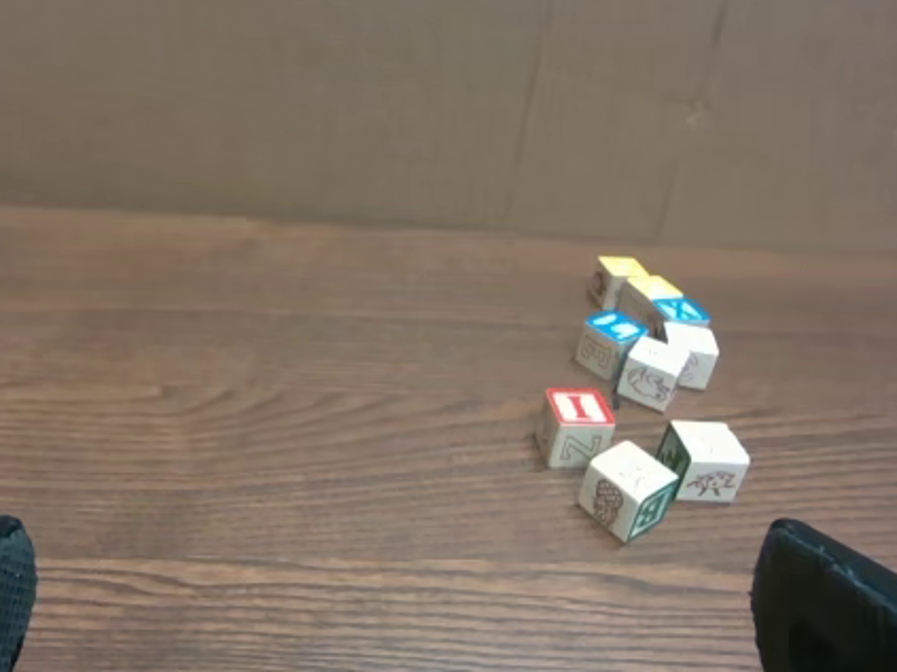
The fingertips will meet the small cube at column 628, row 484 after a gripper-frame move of 4 inches right, 5 inches down and 7 inches forward.
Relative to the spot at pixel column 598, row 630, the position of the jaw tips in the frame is higher.
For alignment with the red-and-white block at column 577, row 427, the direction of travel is right.
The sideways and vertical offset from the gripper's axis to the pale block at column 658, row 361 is 6 inches right and 5 inches down.
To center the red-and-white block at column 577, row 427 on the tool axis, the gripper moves 4 inches right and 5 inches down.
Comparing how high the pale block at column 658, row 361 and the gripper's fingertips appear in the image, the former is higher.
